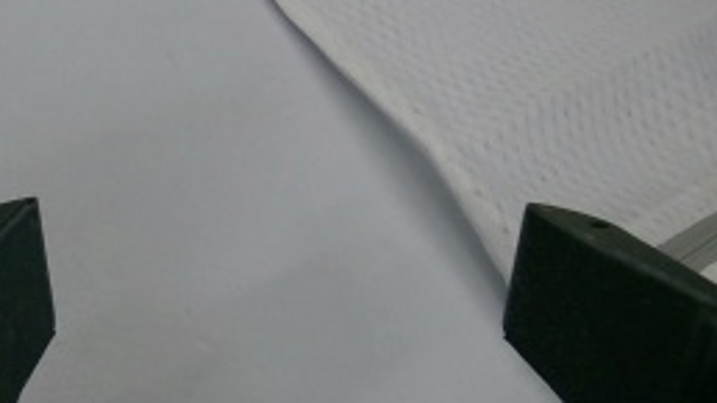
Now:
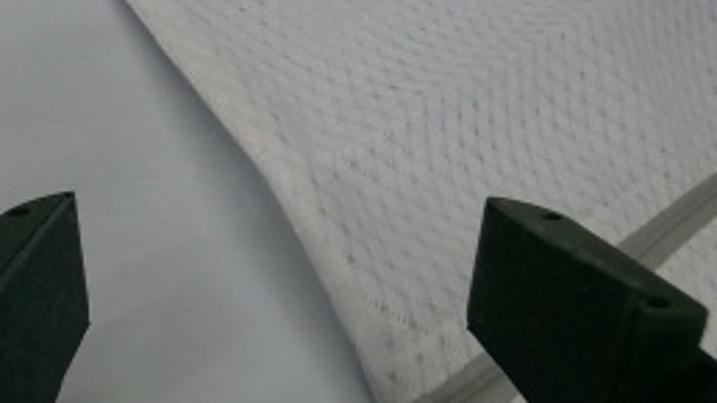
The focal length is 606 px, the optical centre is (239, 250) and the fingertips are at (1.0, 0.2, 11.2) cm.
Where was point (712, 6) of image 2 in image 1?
out of view
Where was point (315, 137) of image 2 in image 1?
[453, 126]
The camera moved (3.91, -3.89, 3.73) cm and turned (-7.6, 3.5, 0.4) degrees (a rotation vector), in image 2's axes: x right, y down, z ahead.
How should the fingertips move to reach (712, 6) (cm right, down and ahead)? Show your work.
Same point in image 1: out of view, so can't triangulate
Estimated depth ≈ 22.3 cm
Right of the camera ≈ 17.7 cm
Down from the camera ≈ -9.1 cm
From the fingertips = (right, down, depth) − fingertips = (17.7, -9.1, 22.3) − (1.0, 0.2, 11.2) = (16.7, -9.3, 11.1) cm
Would the fingertips close on that exact spot? no
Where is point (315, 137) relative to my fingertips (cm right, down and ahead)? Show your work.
Same point in image 1: (453, 126)
Lens distortion: small
Corrected for the turn = (453, 126) rotated by (7.6, -3.5, -0.4) degrees = (418, 41)
Disparity in x = 418 − 315 = 103 px
Pixels from centre = 418 − 239 = 179 px
Depth = (focal length × move right − pixels from centre × move ahead) / disparity = (606 × 3.91 − 179 × 3.73) / 103 = (2369.46 − 667.67) / 103 = 1701.79 / 103 = 16.5 cm
Right of the camera = (x − centre x) × depth / focal length = (315 − 239) × 16.5 / 606 = 2.1 cm
Down from the camera = (y − centre y) × depth / focal length = (137 − 250) × 16.5 / 606 = -3.1 cm
From the fingertips = (right, down, depth) − fingertips = (2.1, -3.1, 16.5) − (1.0, 0.2, 11.2) = (1.1, -3.3, 5.3) cm
Would the fingertips close on that exact spot? no
